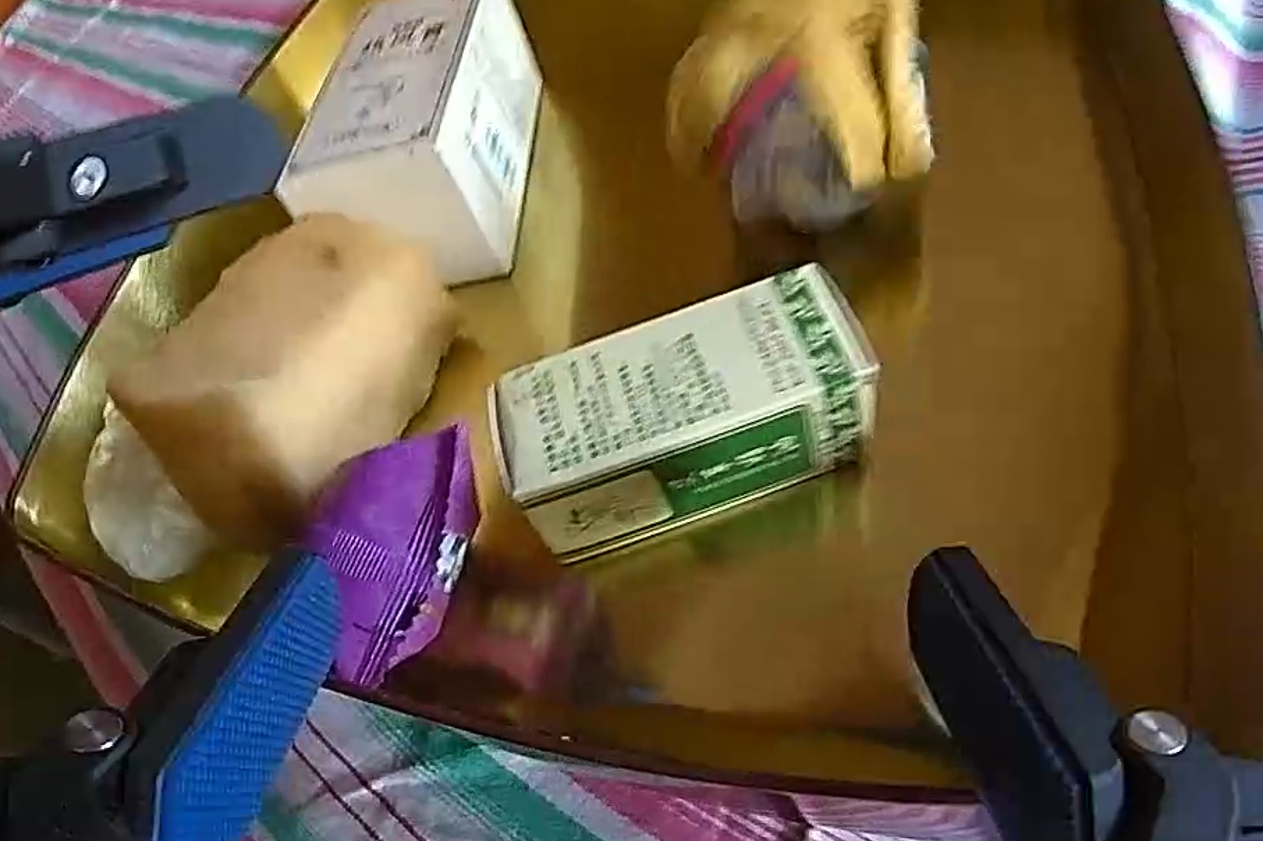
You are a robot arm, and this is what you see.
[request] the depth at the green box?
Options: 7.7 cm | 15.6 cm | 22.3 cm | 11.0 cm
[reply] 15.6 cm
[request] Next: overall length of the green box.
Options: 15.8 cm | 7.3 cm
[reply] 7.3 cm
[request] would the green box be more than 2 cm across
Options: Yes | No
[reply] Yes
